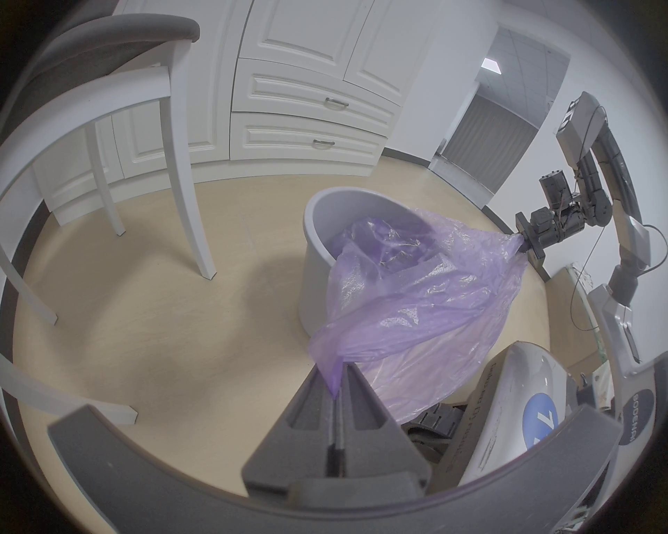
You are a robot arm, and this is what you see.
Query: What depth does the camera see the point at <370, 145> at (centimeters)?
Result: 83.1 centimeters
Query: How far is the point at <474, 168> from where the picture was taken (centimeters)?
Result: 423.6 centimeters
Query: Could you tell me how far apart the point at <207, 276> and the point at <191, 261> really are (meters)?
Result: 0.075 meters
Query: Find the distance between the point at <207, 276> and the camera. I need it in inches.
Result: 13.6 inches
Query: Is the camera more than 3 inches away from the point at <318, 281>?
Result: Yep
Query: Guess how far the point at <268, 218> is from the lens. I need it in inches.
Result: 21.1 inches
